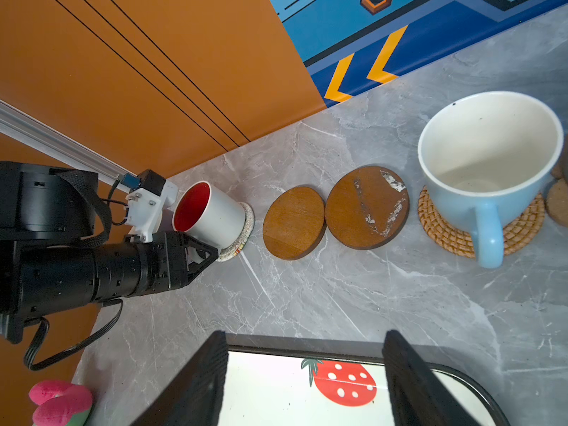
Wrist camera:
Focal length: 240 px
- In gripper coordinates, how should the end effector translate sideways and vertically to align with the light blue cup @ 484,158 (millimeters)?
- Right 166 millimeters, up 25 millimeters.
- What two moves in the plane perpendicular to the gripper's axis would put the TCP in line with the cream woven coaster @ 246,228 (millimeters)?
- Left 101 millimeters, down 128 millimeters.
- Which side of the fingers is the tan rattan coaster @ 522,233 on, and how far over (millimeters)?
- Right 200 millimeters.
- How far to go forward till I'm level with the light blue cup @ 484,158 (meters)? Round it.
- About 0.15 meters.
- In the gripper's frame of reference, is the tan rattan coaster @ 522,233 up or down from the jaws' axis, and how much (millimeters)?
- Down 33 millimeters.
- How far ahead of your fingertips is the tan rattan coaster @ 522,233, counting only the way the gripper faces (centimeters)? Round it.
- About 12 centimeters.
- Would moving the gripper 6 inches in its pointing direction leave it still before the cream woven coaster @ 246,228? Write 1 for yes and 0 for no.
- 1
